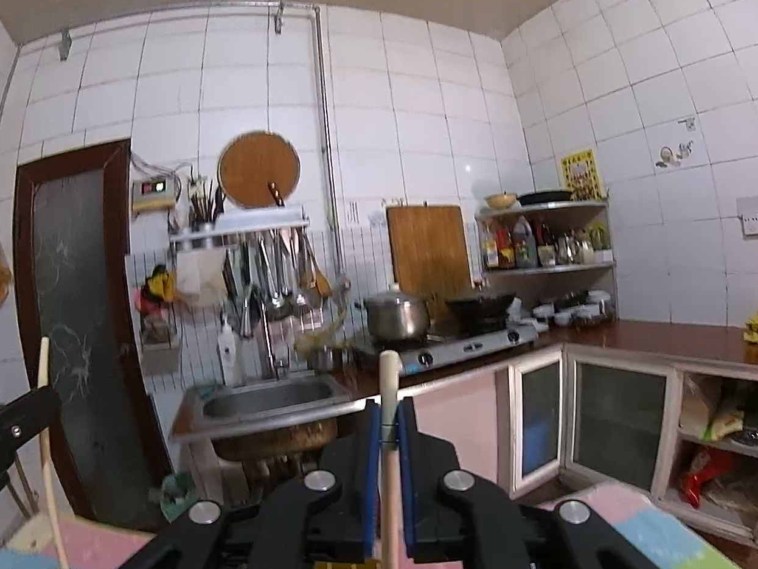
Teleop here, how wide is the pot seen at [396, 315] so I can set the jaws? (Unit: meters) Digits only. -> 0.224
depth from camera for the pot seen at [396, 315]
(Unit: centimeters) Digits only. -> 137.8
